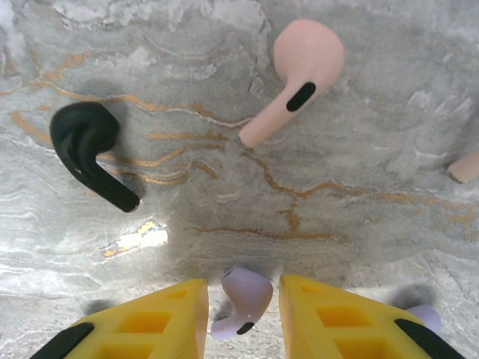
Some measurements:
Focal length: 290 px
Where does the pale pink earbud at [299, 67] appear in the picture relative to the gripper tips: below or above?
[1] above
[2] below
[1]
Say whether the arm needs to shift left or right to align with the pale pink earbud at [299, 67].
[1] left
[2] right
[2]
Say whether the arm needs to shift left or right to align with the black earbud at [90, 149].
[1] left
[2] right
[1]
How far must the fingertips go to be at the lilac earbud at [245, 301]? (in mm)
4 mm
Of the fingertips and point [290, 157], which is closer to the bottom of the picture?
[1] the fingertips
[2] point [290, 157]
[1]
